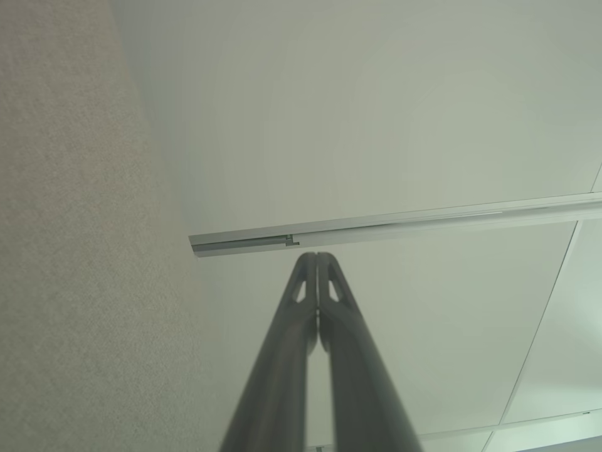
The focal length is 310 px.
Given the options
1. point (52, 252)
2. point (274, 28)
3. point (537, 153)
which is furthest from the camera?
point (537, 153)

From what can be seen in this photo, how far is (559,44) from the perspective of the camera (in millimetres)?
599

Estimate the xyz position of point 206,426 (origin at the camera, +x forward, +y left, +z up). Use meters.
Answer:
(0.390, 0.123, -0.260)

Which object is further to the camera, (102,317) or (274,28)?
(274,28)

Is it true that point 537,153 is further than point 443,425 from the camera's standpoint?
No

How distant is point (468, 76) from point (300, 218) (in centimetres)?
47.9

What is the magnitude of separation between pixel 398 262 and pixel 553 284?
1.637 ft

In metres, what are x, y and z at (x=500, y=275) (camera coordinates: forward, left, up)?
(0.821, -0.564, -0.141)

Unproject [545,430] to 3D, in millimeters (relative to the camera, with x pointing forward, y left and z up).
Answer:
(1211, -1090, -911)

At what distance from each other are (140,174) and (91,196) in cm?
8.8

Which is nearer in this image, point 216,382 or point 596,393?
point 216,382

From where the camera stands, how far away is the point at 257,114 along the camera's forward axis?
2.093 feet

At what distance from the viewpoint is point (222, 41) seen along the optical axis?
0.573m

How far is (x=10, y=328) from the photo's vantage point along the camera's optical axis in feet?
0.526

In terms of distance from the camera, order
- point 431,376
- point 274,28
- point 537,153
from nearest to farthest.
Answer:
1. point 274,28
2. point 537,153
3. point 431,376

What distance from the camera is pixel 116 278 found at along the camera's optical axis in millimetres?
252

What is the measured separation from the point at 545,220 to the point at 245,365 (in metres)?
0.967

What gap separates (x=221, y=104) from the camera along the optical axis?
0.623 m

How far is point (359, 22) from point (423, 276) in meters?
0.614

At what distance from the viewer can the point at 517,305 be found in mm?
875

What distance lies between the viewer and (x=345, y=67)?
24.08 inches

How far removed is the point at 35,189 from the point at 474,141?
76.2cm

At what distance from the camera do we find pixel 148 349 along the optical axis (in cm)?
28.0
